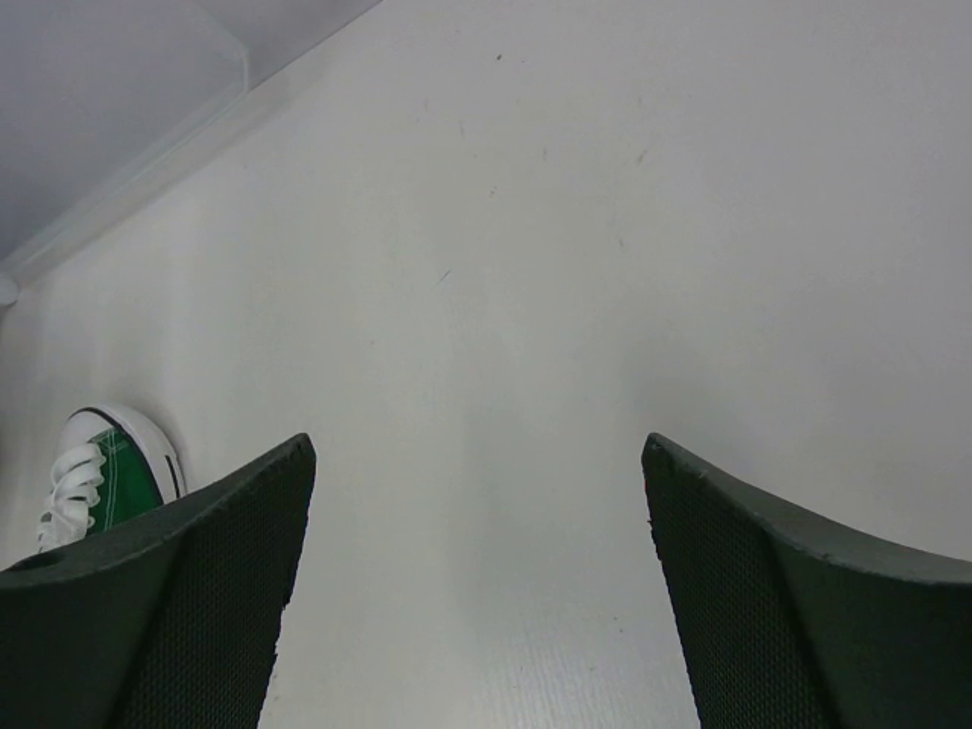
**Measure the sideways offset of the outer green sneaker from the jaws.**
My estimate is 23.1 centimetres left.

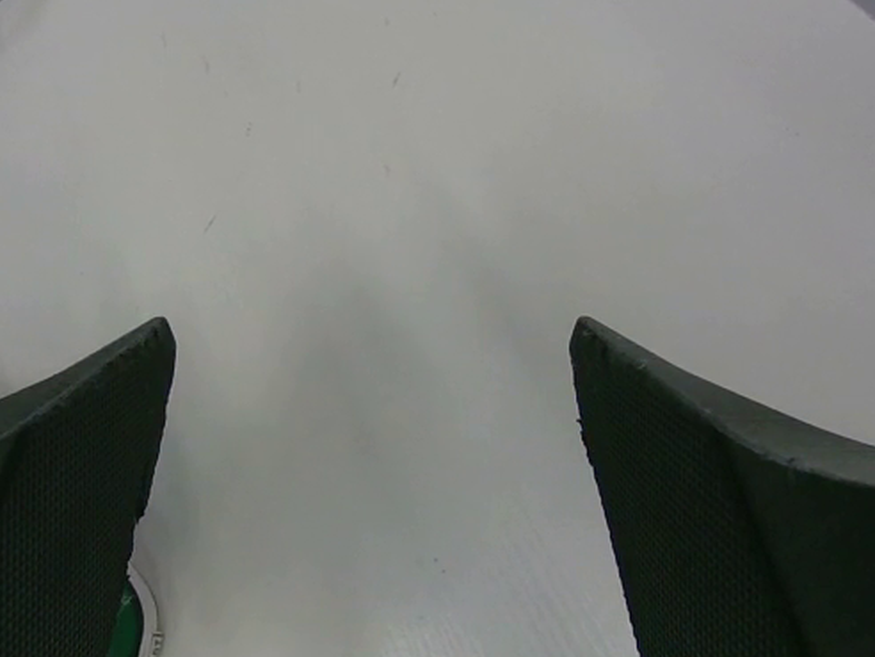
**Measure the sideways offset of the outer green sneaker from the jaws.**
My estimate is 10.7 centimetres left.

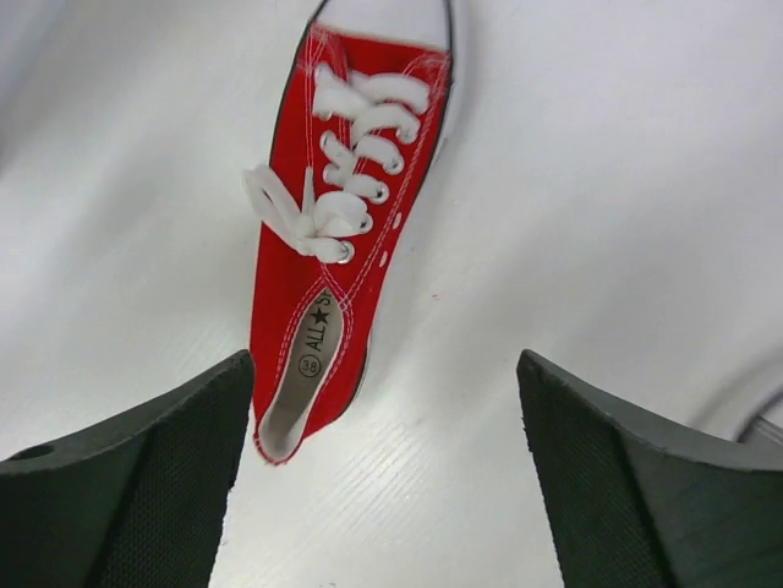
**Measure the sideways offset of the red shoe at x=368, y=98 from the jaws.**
My estimate is 0.7 centimetres left.

